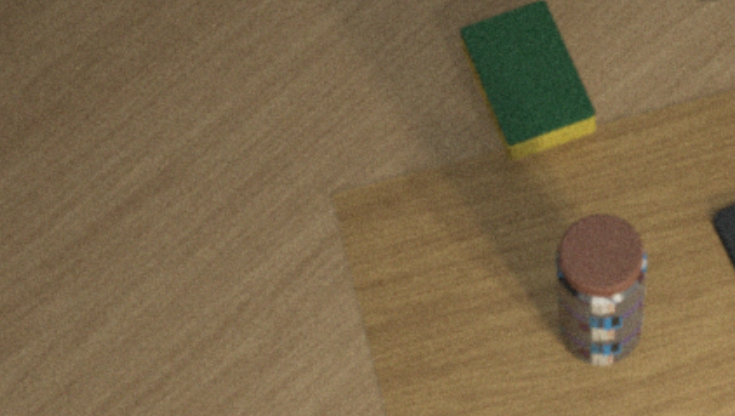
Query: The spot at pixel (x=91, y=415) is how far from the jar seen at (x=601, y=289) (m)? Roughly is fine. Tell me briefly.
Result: About 0.4 meters, straight-line.
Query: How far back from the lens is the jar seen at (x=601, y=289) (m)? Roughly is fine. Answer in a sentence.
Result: I'd say 1.2 meters.
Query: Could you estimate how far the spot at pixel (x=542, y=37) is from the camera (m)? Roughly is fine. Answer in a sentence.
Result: The camera is 1.4 meters from the spot at pixel (x=542, y=37).
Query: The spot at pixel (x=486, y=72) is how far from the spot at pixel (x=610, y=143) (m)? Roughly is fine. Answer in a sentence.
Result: It comes to 0.1 meters.
